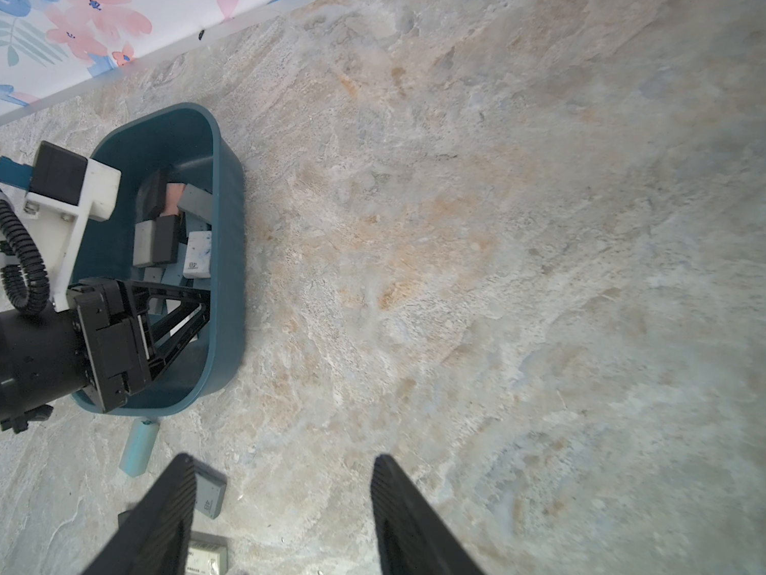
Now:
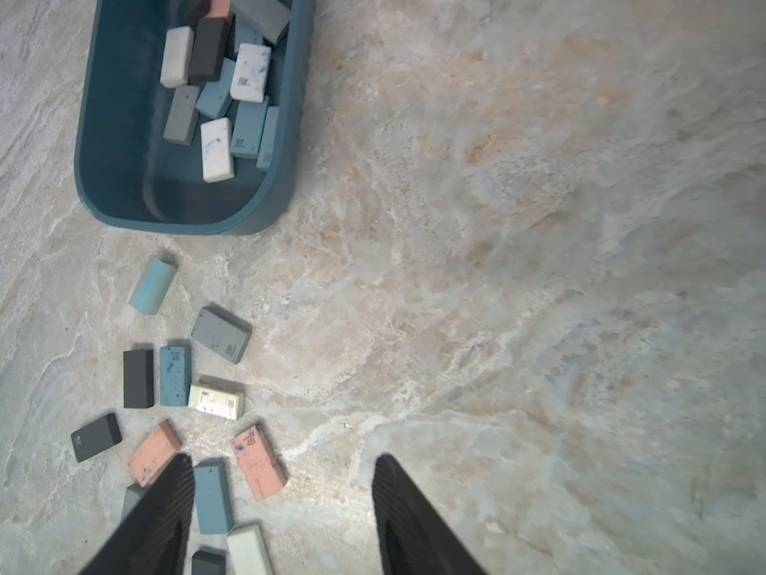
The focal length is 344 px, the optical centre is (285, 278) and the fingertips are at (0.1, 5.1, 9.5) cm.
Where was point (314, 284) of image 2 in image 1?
[274, 431]
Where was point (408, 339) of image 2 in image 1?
[360, 478]
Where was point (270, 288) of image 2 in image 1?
[238, 438]
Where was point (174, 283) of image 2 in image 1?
[158, 441]
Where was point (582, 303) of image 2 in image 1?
[501, 428]
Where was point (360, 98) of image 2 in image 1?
[289, 261]
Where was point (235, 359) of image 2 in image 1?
[213, 514]
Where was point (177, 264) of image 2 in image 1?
[158, 422]
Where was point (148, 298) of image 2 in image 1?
[135, 459]
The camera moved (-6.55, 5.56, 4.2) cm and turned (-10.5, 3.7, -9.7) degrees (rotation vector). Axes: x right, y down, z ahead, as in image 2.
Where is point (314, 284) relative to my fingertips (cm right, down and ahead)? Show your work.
Same point in image 1: (274, 431)
Lens distortion: small
Without the rotation = (274, 431) rotated by (10.5, -3.7, 9.7) degrees = (234, 356)
Parallax in x = 234 - 314 = -80 px
Pixels from centre = 234 - 285 = -51 px
Depth = (focal length · move right - pixels from centre · move ahead) / parallax = (344 · (-6.55) - (-51) · 4.2) / (-80) = (-2253.2 - (-214.2)) / (-80) = -2039 / (-80) = 25.5 cm
Right of the camera = (x - centre x) · depth / focal length = (314 - 285) · 25.5 / 344 = 2.1 cm
Down from the camera = (y - centre y) · depth / focal length = (284 - 278) · 25.5 / 344 = 0.4 cm
From the fingertips = (right, down, depth) - fingertips = (2.1, 0.4, 25.5) - (0.1, 5.1, 9.5) = (2.0, -4.7, 16.0) cm
Would the fingertips close on that exact spot? no
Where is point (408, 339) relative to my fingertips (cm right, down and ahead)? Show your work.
Same point in image 1: (360, 478)
Lens distortion: small
Without the rotation = (360, 478) rotated by (10.5, -3.7, 9.7) degrees = (305, 407)
Parallax in x = 305 - 408 = -103 px
Pixels from centre = 305 - 285 = 20 px
Depth = (focal length · move right - pixels from centre · move ahead) / parallax = (344 · (-6.55) - 20 · 4.2) / (-103) = (-2253.2 - 84) / (-103) = -2337.2 / (-103) = 22.7 cm
Right of the camera ≈ 8.1 cm
Down from the camera ≈ 3.8 cm
From the fingertips = (right, down, depth) - fingertips = (8.1, 3.8, 22.7) - (0.1, 5.1, 9.5) = (8.0, -1.3, 13.2) cm
Would the fingertips close on that exact spot? no
